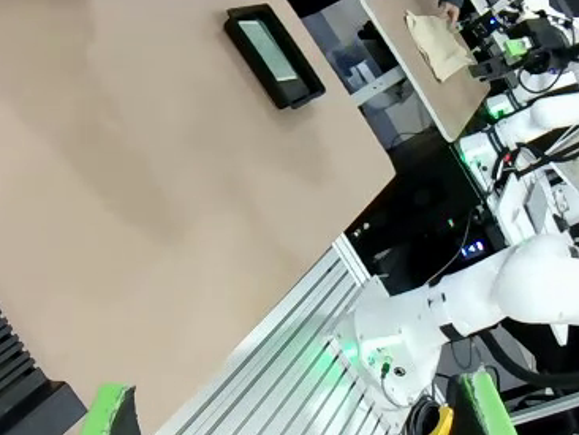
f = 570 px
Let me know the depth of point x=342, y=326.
100.8 cm

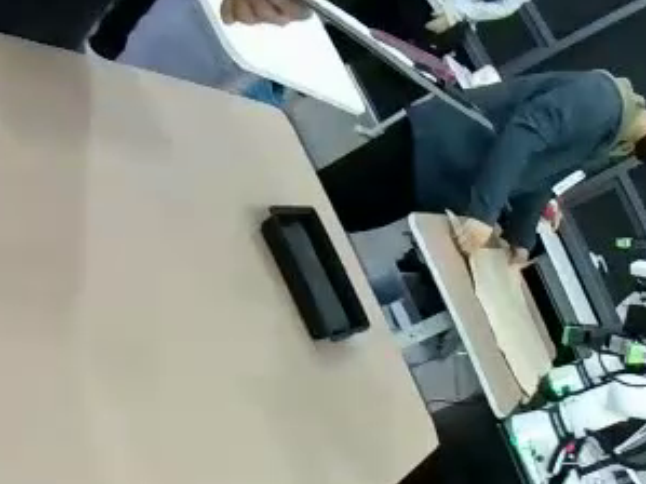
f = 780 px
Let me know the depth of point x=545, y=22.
463.1 cm

